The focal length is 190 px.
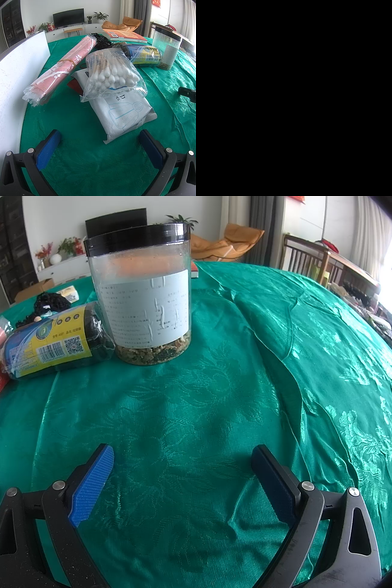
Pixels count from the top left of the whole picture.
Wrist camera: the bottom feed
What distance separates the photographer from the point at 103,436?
0.382 feet

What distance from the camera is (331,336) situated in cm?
22.5

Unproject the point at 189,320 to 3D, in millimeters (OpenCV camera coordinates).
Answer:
(-5, -64, 158)

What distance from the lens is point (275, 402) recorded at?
139 mm

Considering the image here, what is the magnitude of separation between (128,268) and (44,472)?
0.155 metres

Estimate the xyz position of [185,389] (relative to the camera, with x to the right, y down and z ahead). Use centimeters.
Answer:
(-0.8, -0.2, 14.5)

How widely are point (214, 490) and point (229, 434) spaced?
0.129 feet

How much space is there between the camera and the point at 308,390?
5.92 inches

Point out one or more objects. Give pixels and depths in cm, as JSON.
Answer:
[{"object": "jar", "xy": [143, 295], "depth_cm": 11.2}, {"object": "labelled roll", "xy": [52, 344], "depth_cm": 12.0}]

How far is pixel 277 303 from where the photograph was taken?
0.878ft

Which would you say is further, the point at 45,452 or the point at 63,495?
the point at 45,452

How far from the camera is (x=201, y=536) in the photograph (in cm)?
8.1

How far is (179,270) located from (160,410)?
0.104m

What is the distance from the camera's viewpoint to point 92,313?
0.423ft

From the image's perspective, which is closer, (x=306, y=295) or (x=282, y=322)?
(x=282, y=322)

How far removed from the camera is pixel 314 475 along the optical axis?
0.337 ft

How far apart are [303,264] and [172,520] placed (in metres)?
2.388

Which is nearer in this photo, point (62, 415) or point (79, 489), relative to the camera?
point (79, 489)
